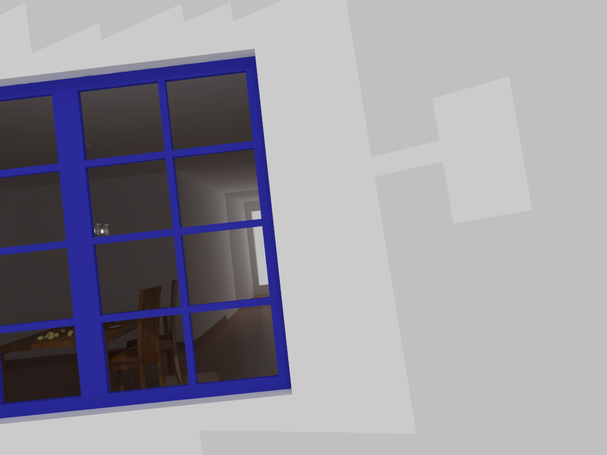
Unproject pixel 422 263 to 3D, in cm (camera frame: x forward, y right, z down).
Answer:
(214, 48, 15)

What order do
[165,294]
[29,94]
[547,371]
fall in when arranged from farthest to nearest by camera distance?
1. [165,294]
2. [29,94]
3. [547,371]

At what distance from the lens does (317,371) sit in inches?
84.3

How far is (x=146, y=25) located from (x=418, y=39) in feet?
3.70

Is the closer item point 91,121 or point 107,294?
point 91,121

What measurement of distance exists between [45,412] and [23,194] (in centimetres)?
611

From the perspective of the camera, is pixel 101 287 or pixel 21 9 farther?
pixel 101 287

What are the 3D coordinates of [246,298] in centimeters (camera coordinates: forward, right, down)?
(1263, -136, 170)

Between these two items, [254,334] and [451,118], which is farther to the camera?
[254,334]

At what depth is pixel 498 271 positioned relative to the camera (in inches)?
83.8

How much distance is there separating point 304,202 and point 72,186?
101 cm

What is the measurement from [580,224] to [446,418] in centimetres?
95

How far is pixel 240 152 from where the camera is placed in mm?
6540

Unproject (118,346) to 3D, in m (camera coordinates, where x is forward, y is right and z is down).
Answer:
(7.40, -2.60, 1.67)

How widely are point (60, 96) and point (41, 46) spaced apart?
0.69 ft

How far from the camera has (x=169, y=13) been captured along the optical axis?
2.19 m

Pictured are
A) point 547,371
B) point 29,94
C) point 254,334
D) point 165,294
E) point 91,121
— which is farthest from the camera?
point 254,334

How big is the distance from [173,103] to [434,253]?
2709 millimetres

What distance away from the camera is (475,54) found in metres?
2.15

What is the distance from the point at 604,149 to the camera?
2.13 m

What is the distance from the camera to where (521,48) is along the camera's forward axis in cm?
215

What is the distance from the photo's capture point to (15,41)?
7.24 ft

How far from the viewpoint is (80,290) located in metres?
2.26
